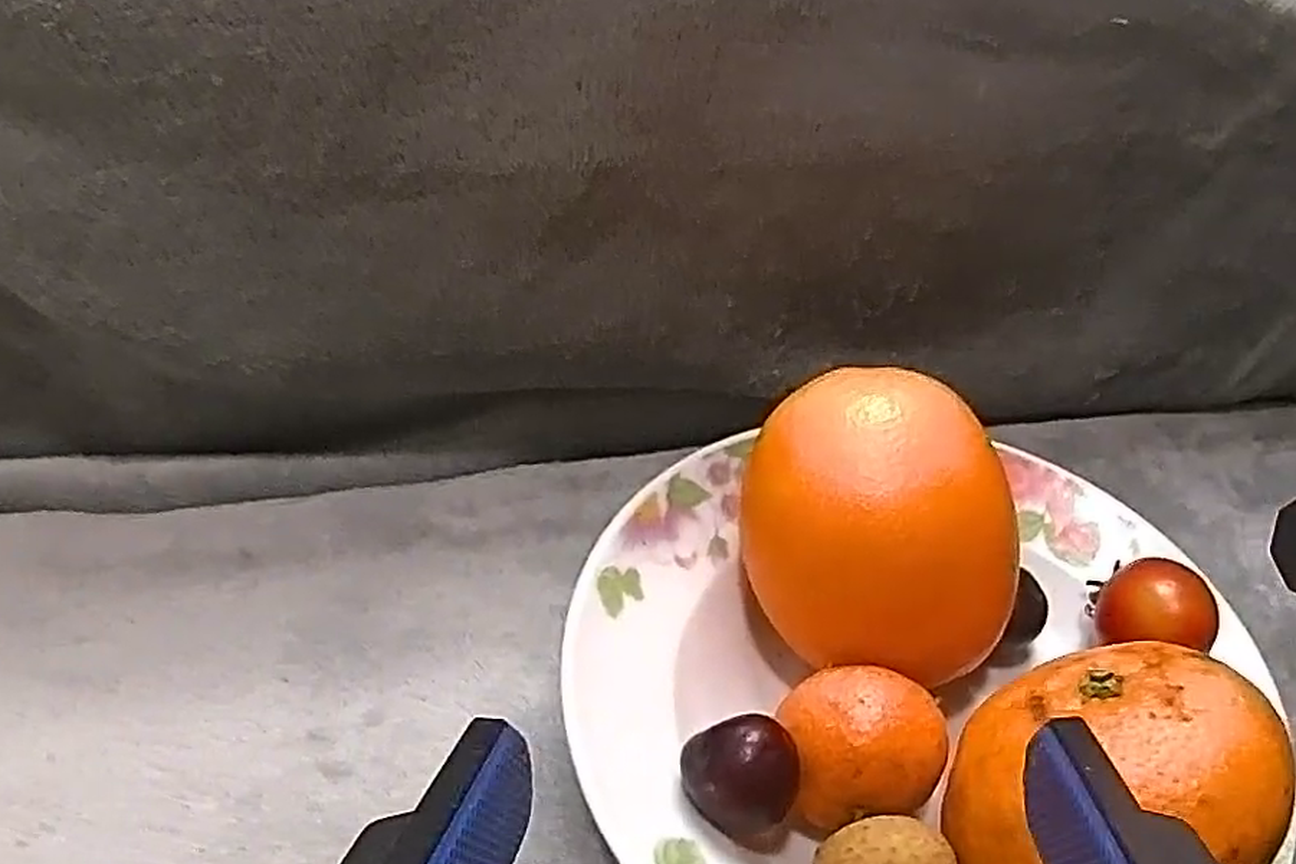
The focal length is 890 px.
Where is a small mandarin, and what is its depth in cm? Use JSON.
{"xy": [860, 746], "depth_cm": 16.9}
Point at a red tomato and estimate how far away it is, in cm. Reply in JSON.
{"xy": [1154, 608], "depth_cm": 20.6}
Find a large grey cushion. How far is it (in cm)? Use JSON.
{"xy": [505, 121], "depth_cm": 18.4}
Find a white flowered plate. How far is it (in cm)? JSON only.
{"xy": [637, 683], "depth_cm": 18.4}
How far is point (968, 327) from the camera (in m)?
0.293
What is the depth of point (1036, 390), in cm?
32.3
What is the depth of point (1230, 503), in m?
0.320
